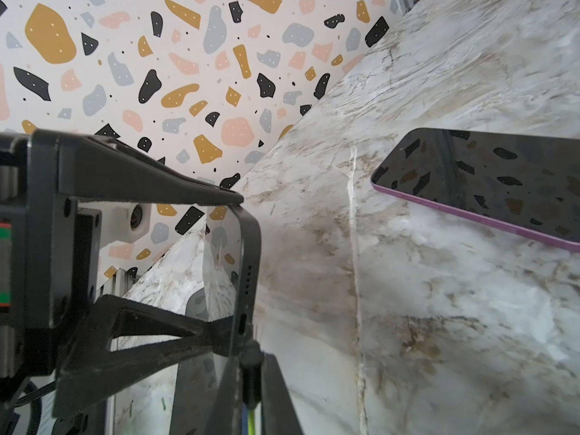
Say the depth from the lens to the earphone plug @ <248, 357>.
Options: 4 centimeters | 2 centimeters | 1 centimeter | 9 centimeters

9 centimeters

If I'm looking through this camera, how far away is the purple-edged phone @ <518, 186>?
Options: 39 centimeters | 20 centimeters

20 centimeters

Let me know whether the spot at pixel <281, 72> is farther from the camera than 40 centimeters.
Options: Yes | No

Yes

